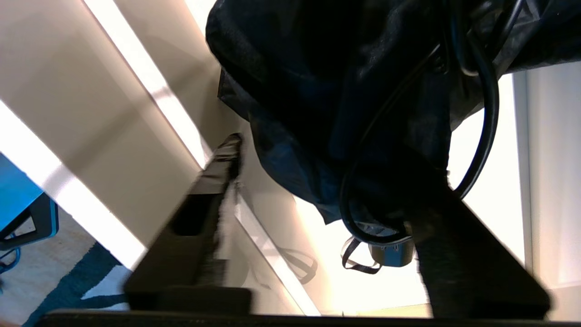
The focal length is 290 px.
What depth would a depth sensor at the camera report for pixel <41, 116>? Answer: 96 mm
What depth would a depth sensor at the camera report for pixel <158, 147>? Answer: 134 mm
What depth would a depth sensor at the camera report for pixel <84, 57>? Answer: 110 mm
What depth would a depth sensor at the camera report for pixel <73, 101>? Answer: 104 mm
